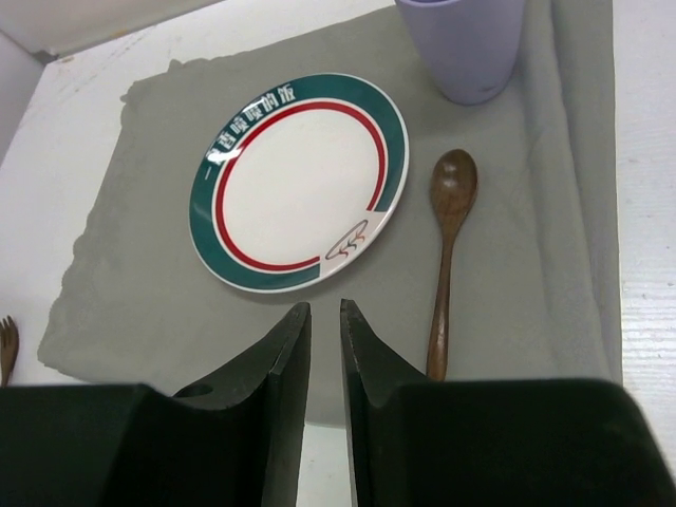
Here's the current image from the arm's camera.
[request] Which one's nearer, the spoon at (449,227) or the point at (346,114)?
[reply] the spoon at (449,227)
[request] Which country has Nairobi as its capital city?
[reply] Kenya
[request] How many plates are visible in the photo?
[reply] There is one plate visible.
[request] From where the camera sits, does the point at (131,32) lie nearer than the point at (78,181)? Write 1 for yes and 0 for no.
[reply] 0
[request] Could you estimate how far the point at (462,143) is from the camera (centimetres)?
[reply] ~30.6 centimeters
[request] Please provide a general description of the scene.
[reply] A place setting is arranged on a grey cloth that lies over a white surface, with a green-rimmed plate, a brown spoon and a pale purple cup. Part of a brown fork is visible at the left edge. The dark jaws of a gripper extend into view from the bottom.
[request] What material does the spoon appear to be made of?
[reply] The spoon appears to be made of wood.
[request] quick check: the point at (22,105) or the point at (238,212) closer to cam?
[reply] the point at (238,212)
